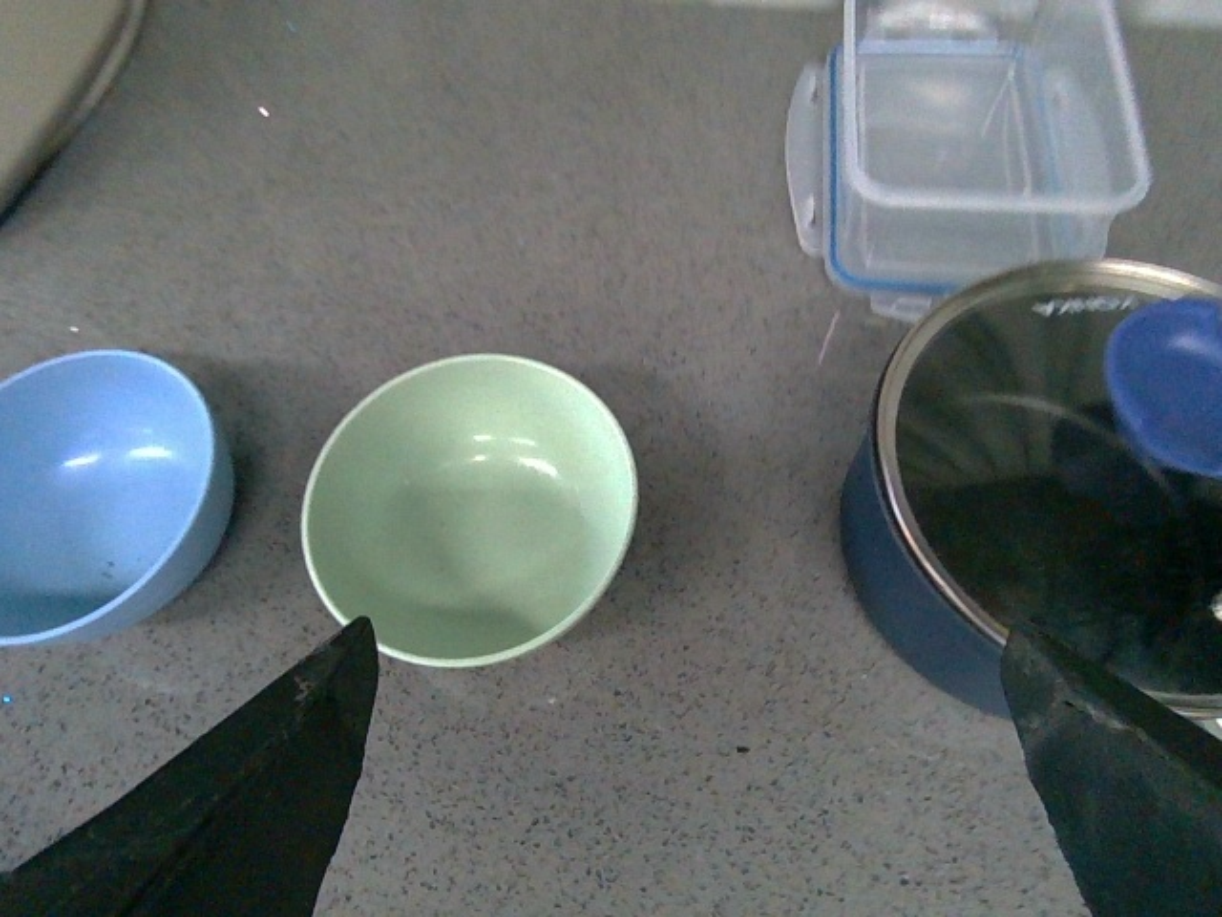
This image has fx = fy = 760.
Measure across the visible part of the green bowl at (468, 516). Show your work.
True span ≈ 13.2 cm
Opposite edges: (304, 511), (634, 511)
Span in pixels = 634 - 304 = 330 px
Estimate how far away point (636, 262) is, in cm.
42.2
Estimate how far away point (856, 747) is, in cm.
30.5
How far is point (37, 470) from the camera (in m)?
0.354
